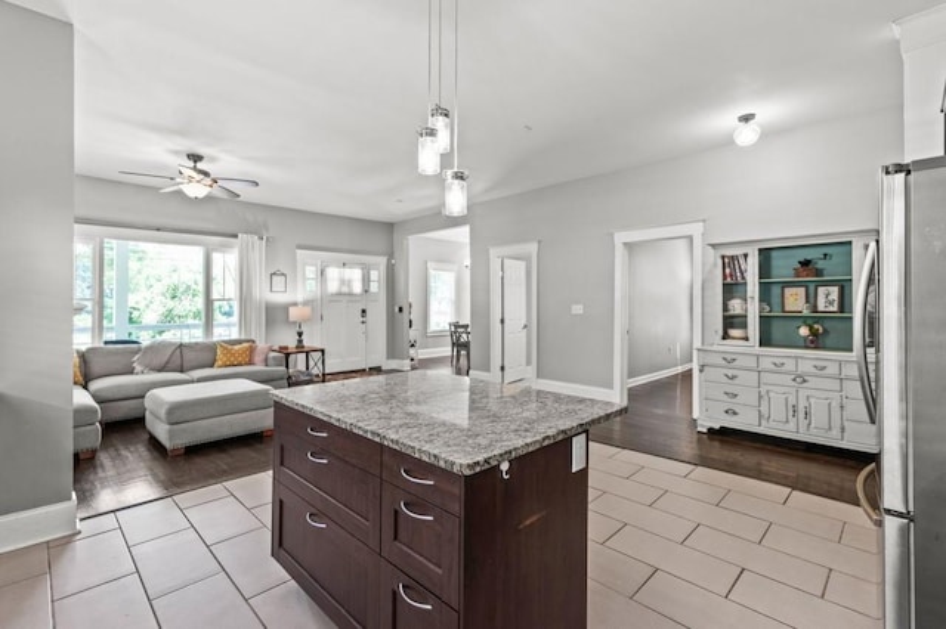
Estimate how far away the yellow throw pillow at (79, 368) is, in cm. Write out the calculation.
Opposite edges: (75, 349), (79, 386)
Real size ≈ 38.4 cm
Apparent size = √((79 - 75)² + (386 - 349)²) = 37 px
Focal length ≈ 460 px
Depth = focal length × real size / apparent size = 460 × 38.4 / 37 = 477.4 cm
